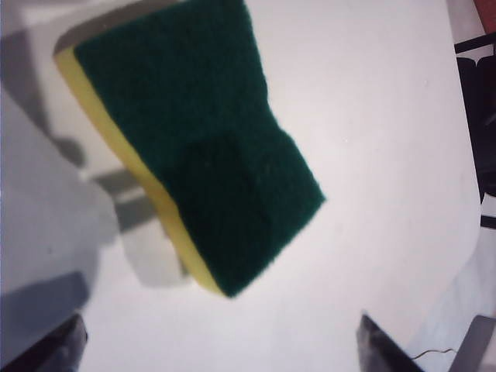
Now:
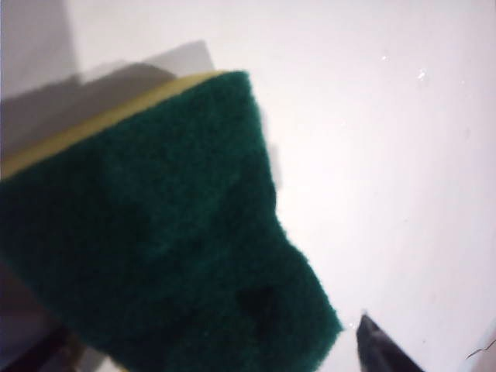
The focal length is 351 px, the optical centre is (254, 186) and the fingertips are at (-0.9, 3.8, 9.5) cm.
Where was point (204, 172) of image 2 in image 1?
[216, 52]
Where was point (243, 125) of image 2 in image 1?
[241, 24]
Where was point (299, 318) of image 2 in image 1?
[291, 182]
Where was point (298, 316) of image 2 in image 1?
[291, 180]
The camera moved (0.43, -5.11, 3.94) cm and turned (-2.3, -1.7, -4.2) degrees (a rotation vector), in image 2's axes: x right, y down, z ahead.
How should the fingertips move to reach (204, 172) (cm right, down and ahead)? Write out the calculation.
Match in image 1: (216, 52)
Lens distortion: small
Corrected for the turn = (216, 52) rotated by (2.3, 1.7, 4.2) degrees = (237, 34)
Parallax in y = 34 − 172 = -138 px
Pixels from centre = 34 − 186 = -152 px
Depth = (focal length × move down − pixels from centre × move ahead) / parallax = (351 × (-5.11) − (-152) × 3.94) / (-138) = (-1793.61 − (-598.88)) / (-138) = -1194.73 / (-138) = 8.7 cm
Right of the camera = (x − centre x) × depth / focal length = (204 − 254) × 8.7 / 351 = -1.2 cm
Down from the camera = (y − centre y) × depth / focal length = (172 − 186) × 8.7 / 351 = -0.3 cm
Offset = (right, down, depth) − fingertips = (-1.2, -0.3, 8.7) − (-0.9, 3.8, 9.5) = (-0.3, -4.1, -0.8) cm
Would closing now pinch that exact spot? no
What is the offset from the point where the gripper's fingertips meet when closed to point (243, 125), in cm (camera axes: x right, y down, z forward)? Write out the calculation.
Match in image 1: (241, 24)
Lens distortion: small
Corrected for the turn = (241, 24) rotated by (2.3, 1.7, 4.2) degrees = (264, 6)
Parallax in y = 6 − 125 = -119 px
Pixels from centre = 6 − 186 = -180 px
Depth = (focal length × move down − pixels from centre × move ahead) / parallax = (351 × (-5.11) − (-180) × 3.94) / (-119) = (-1793.61 − (-709.2)) / (-119) = -1084.41 / (-119) = 9.1 cm
Right of the camera = (x − centre x) × depth / focal length = (243 − 254) × 9.1 / 351 = -0.3 cm
Down from the camera = (y − centre y) × depth / focal length = (125 − 186) × 9.1 / 351 = -1.6 cm
Offset = (right, down, depth) − fingertips = (-0.3, -1.6, 9.1) − (-0.9, 3.8, 9.5) = (0.6, -5.4, -0.4) cm
Would closing now pinch that exact spot? no
